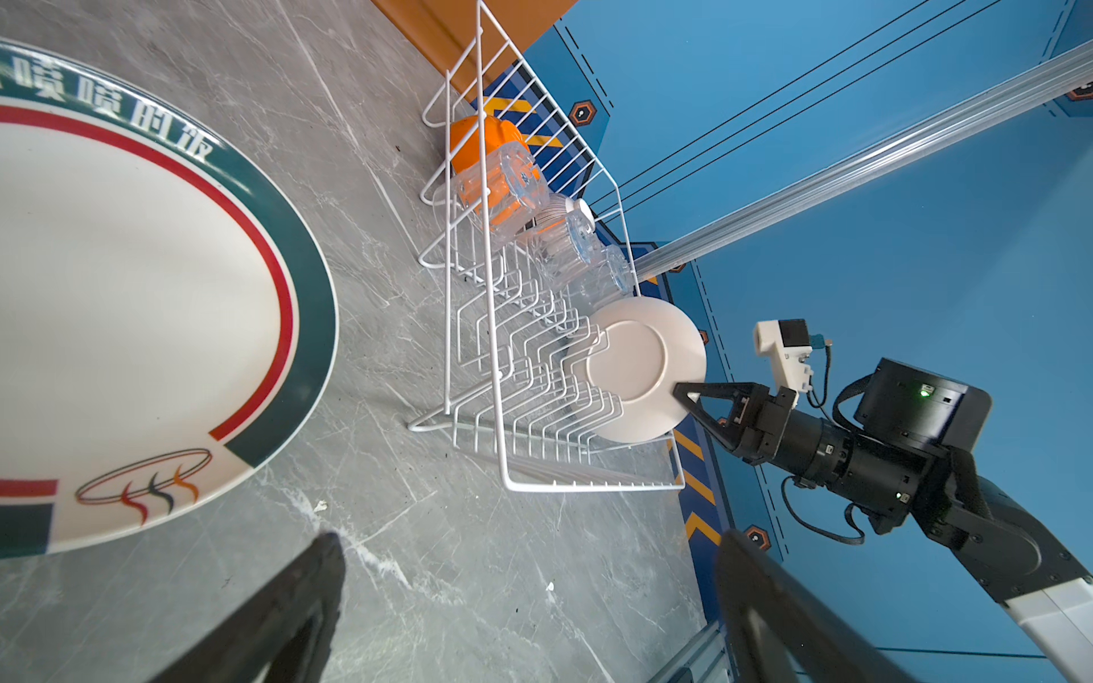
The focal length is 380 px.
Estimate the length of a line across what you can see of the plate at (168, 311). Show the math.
True size: about 19.5 cm
Opposite edges: (168, 105), (168, 519)
Size in pixels = 519 - 105 = 414 px
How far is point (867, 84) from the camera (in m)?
0.644
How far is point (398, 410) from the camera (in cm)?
30.4
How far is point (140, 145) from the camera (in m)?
0.198
